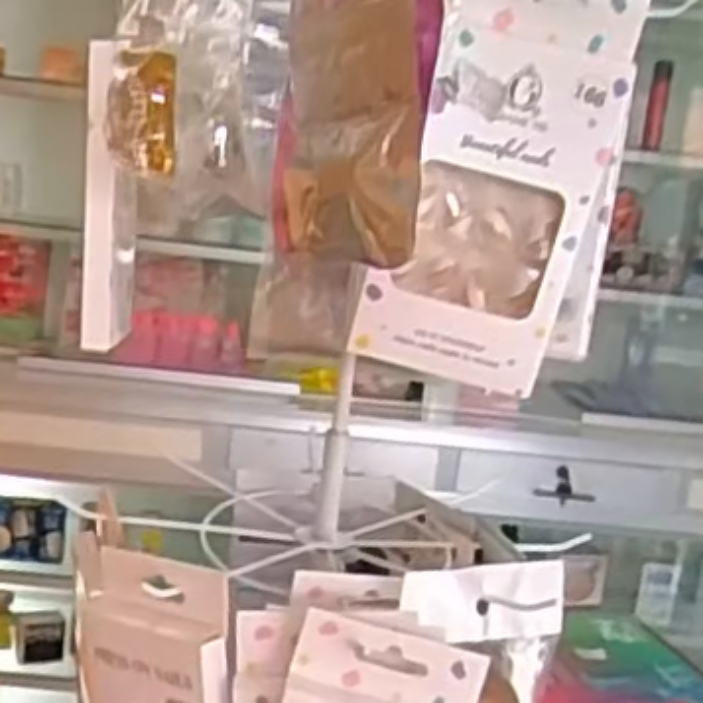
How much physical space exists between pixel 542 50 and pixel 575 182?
0.045 meters

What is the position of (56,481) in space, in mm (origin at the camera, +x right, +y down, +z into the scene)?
(-504, 221, 1982)

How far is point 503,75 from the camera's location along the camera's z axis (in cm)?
40.3

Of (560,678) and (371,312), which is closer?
(371,312)

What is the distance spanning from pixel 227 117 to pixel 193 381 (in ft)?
4.848

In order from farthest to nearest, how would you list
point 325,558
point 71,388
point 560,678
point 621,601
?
point 621,601
point 71,388
point 560,678
point 325,558

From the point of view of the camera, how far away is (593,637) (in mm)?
795

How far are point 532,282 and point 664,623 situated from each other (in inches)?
70.23

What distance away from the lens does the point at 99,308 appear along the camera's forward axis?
0.463 m

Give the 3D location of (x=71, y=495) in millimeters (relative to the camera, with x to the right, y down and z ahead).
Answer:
(-482, 247, 2001)

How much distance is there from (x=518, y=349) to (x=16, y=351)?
163.5cm

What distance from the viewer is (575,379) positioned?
2237 mm

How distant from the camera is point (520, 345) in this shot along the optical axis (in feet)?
1.397

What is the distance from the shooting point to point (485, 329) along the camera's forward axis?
1.398 feet

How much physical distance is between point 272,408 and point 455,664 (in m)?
1.518

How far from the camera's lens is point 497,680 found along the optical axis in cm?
47.4

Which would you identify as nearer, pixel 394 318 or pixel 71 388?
pixel 394 318

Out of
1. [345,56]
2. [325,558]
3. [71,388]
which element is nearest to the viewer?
[345,56]

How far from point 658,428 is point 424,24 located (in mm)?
1706

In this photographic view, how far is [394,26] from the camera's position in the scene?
35.8 centimetres

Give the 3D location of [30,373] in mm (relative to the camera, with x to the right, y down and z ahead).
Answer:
(-530, 36, 1929)

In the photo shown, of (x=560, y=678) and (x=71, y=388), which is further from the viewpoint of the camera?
(x=71, y=388)

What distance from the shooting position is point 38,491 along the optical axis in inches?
82.34
